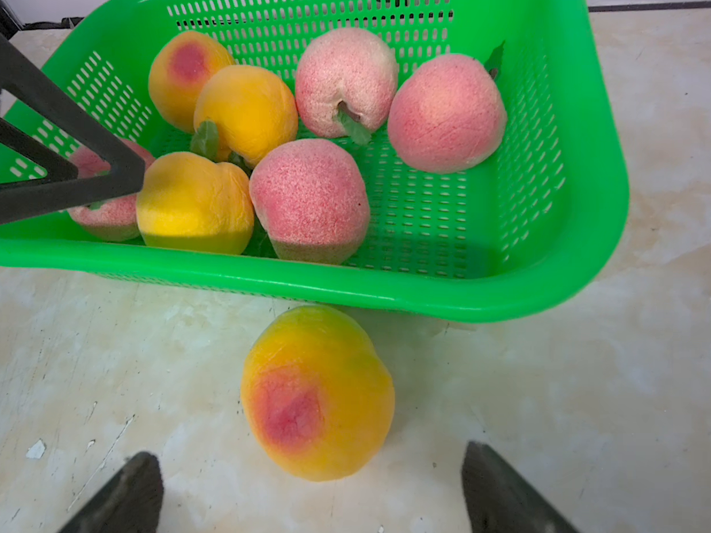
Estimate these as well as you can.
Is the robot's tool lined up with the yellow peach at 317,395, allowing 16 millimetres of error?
no
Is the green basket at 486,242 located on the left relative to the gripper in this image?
no
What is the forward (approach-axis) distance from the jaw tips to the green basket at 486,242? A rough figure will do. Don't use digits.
one hundred seventy-two millimetres
